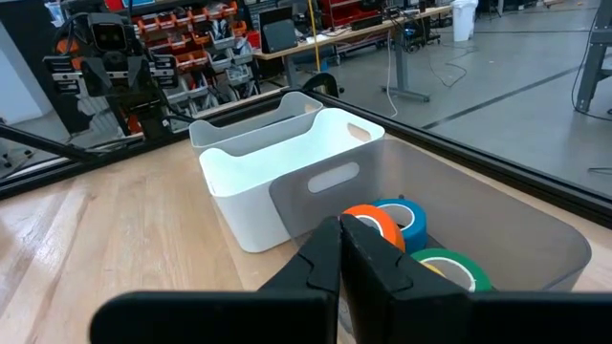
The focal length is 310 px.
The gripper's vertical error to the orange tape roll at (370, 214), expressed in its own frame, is 0.069 m down.
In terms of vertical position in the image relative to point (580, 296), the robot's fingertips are further up.
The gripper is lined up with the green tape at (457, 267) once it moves 0.100 m to the right and 0.088 m down.
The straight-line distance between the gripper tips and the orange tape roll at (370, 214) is 0.159 m.
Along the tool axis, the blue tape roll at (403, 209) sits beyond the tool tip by 0.169 m.
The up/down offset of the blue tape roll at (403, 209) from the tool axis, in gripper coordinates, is 0.081 m down.
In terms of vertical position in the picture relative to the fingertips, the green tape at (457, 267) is further down.
